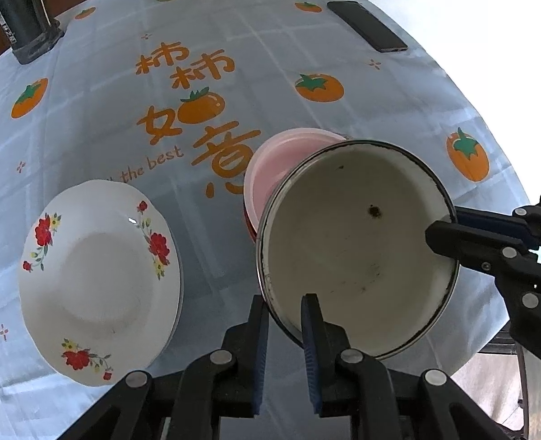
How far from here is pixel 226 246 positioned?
24.9 centimetres

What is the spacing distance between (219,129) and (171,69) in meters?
0.14

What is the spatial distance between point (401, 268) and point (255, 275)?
131 mm

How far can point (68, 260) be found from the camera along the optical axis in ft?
0.71

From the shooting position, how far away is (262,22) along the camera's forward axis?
36.6 centimetres

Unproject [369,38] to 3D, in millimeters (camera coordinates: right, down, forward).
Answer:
(160, -303, 366)

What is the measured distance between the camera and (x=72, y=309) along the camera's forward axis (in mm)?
204

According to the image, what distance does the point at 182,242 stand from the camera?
0.813ft

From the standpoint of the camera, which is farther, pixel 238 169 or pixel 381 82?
pixel 381 82

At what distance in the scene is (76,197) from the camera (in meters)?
0.21

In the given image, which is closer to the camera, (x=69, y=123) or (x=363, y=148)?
(x=363, y=148)

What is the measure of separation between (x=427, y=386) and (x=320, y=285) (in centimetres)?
10.0

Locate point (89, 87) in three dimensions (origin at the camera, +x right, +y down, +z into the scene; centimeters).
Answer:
(-26.7, -19.6, 30.8)

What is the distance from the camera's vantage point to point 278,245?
141 mm

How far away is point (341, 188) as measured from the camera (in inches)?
6.07

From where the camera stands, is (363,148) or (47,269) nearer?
(363,148)

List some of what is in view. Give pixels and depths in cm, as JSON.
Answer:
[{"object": "bench", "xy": [99, 110], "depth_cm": 29.4}, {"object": "flowered plate", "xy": [99, 291], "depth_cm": 21.4}]

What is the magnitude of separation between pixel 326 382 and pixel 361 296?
0.311 feet
